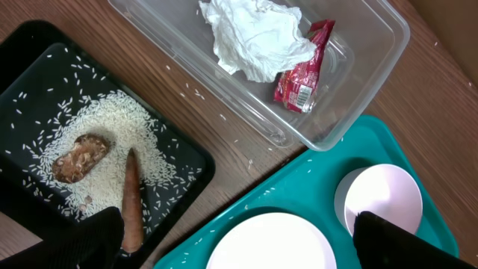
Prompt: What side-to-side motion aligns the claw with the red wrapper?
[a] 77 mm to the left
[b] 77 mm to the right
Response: b

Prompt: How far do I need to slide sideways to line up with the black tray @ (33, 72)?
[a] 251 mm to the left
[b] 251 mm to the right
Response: a

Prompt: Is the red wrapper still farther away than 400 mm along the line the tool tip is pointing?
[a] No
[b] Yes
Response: a

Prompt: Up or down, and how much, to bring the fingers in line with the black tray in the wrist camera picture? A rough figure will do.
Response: 13 mm up

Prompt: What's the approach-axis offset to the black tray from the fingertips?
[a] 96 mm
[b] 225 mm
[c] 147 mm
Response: b

